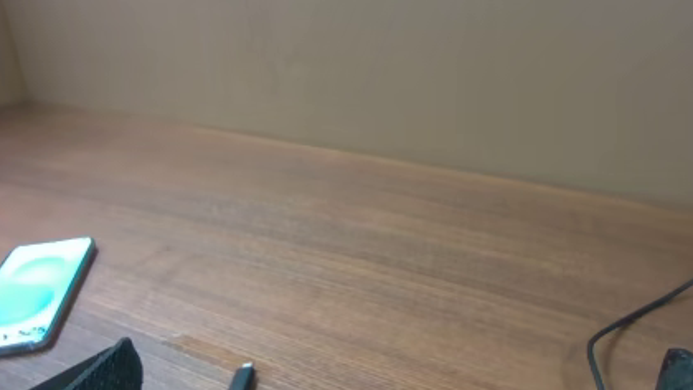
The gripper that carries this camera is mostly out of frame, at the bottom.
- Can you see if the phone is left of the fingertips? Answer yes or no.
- Yes.
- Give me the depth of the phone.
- 0.382 m.
